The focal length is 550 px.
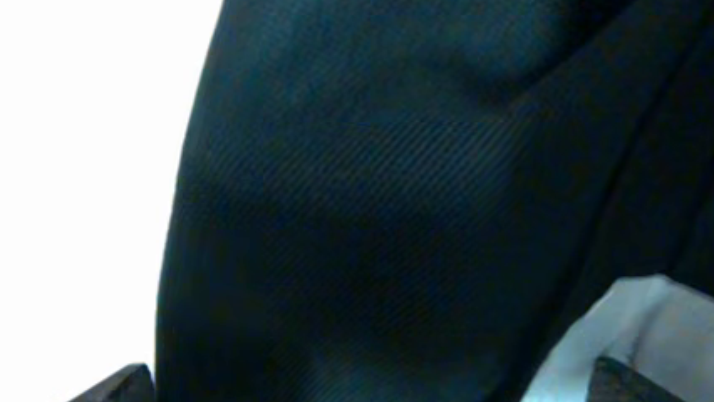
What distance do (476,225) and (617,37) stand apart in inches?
1.47

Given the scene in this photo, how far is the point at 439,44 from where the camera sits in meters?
0.088

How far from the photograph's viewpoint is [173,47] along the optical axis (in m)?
0.092

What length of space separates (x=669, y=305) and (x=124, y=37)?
0.351 feet

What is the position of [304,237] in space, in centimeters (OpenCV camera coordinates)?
(-0.9, 0.6, 9.1)

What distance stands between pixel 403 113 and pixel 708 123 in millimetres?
52

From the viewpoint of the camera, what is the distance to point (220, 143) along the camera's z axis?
9.0 cm

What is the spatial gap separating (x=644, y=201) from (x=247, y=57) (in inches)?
2.80

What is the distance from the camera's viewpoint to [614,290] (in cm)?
9.6

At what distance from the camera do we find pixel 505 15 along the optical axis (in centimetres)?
8.7

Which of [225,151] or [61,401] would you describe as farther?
[61,401]

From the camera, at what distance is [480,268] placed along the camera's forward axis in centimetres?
9.0

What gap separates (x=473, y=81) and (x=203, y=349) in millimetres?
67

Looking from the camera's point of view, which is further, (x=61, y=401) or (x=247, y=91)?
(x=61, y=401)

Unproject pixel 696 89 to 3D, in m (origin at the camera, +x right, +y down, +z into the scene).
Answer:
(0.056, -0.018, 0.088)

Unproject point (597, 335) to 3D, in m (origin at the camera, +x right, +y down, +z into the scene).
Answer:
(0.044, 0.025, 0.098)

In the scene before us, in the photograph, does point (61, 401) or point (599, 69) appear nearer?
point (599, 69)

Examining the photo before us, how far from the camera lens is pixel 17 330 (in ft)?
0.356

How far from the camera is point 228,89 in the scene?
8.9cm

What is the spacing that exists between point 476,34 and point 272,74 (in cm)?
3.4

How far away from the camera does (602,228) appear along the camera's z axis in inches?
3.63
